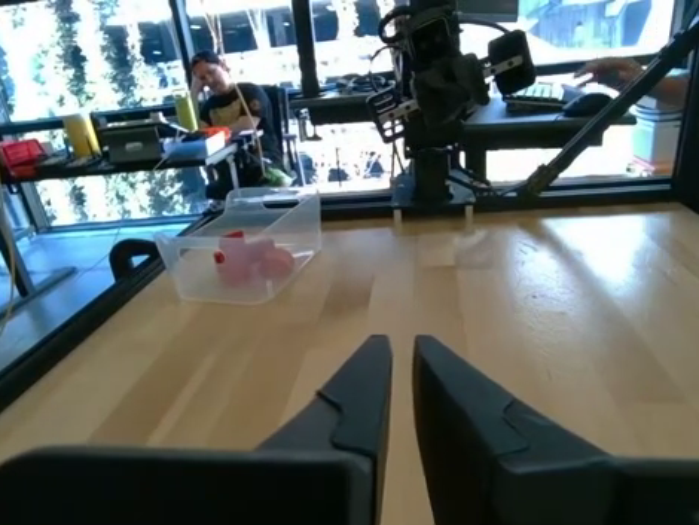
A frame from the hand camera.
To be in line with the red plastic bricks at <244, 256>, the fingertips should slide thirteen centimetres to the left.
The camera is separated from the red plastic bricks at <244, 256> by fifty-two centimetres.
